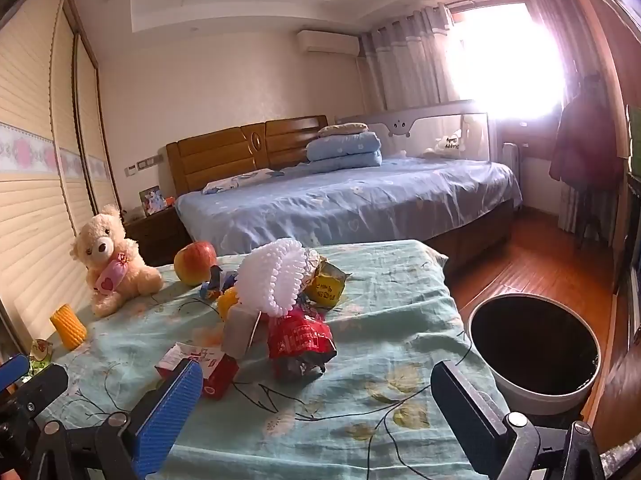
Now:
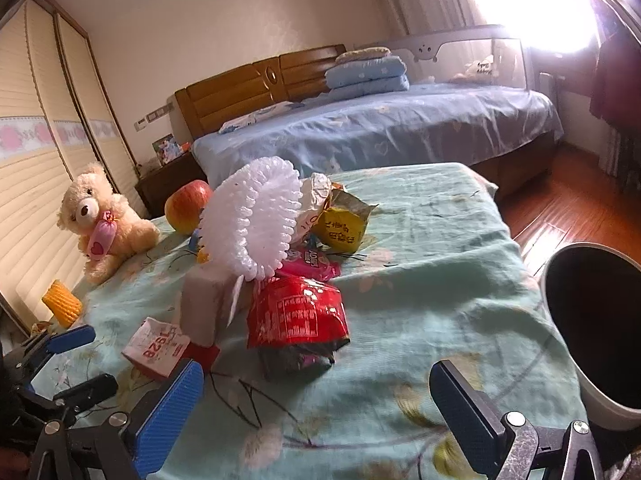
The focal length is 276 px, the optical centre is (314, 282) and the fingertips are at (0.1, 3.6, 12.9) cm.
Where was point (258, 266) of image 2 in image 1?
[279, 308]
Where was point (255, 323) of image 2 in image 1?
[275, 344]
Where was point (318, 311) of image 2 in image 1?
[318, 335]
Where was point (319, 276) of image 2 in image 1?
[313, 318]
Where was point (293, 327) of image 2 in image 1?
[304, 342]
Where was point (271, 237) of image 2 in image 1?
[287, 290]
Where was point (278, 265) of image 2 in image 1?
[290, 308]
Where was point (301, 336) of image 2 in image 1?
[310, 347]
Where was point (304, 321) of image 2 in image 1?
[310, 339]
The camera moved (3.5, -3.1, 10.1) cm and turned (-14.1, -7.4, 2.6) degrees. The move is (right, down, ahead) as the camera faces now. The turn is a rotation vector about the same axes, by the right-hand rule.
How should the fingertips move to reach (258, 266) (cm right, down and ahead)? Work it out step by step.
In image 1: (279, 308)
Lens distortion: small
Corrected for the turn = (279, 308) rotated by (14.1, 7.4, -2.6) degrees = (315, 240)
Disparity in x = 315 − 258 = 57 px
Pixels from centre = 315 − 314 = 1 px
Depth = (focal length × move right − pixels from centre × move ahead) ÷ disparity = (276 × 3.5 − 1 × 10.1) ÷ 57 = (966 − 10.1) ÷ 57 = 955.9 ÷ 57 = 16.8 cm
Right of the camera = (x − centre x) × depth ÷ focal length = (258 − 314) × 16.8 ÷ 276 = -3.4 cm
Down from the camera = (y − centre y) × depth ÷ focal length = (266 − 282) × 16.8 ÷ 276 = -1.0 cm
Offset = (right, down, depth) − fingertips = (-3.4, -1.0, 16.8) − (0.1, 3.6, 12.9) = (-3.5, -4.6, 3.9) cm
Between the fingers? no
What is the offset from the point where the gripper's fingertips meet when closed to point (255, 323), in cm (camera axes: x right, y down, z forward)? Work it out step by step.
In image 1: (275, 344)
Lens distortion: small
Corrected for the turn = (275, 344) rotated by (14.1, 7.4, -2.6) degrees = (313, 276)
Disparity in x = 313 − 255 = 58 px
Pixels from centre = 313 − 314 = -1 px
Depth = (focal length × move right − pixels from centre × move ahead) ÷ disparity = (276 × 3.5 − (-1) × 10.1) ÷ 58 = (966 − (-10.1)) ÷ 58 = 976.1 ÷ 58 = 16.8 cm
Right of the camera ≈ -3.7 cm
Down from the camera ≈ 2.6 cm
Offset = (right, down, depth) − fingertips = (-3.7, 2.6, 16.8) − (0.1, 3.6, 12.9) = (-3.8, -1.0, 3.9) cm
Between the fingers? no
